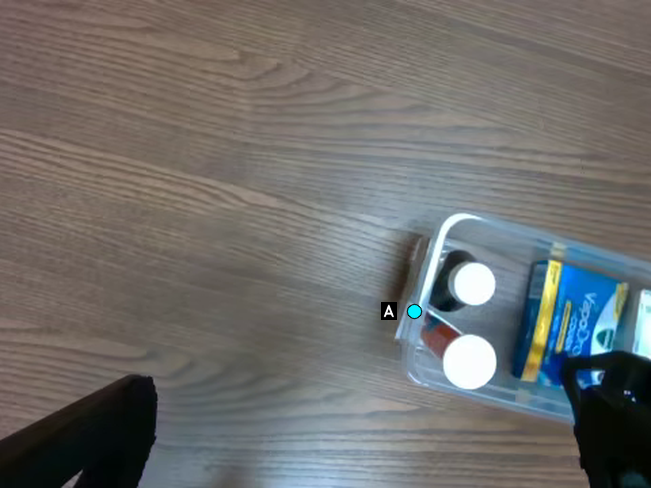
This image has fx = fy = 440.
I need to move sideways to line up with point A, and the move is 3.5 cm right.
